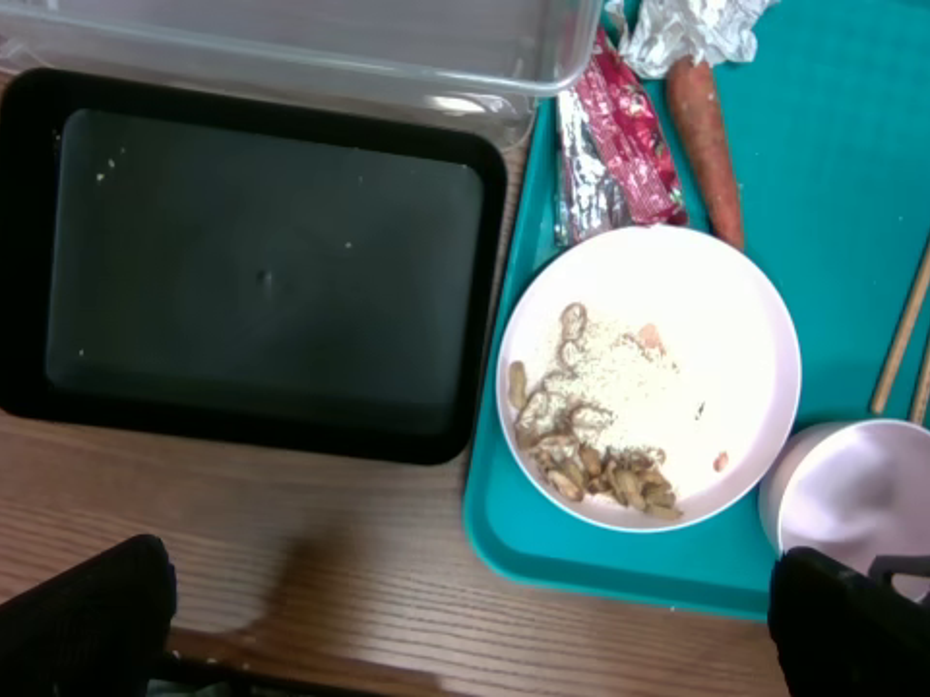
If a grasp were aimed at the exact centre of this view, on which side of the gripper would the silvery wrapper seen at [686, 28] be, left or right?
Right.
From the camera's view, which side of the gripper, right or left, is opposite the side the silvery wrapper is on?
Left.
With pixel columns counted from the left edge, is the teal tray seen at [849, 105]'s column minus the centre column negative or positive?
Positive.
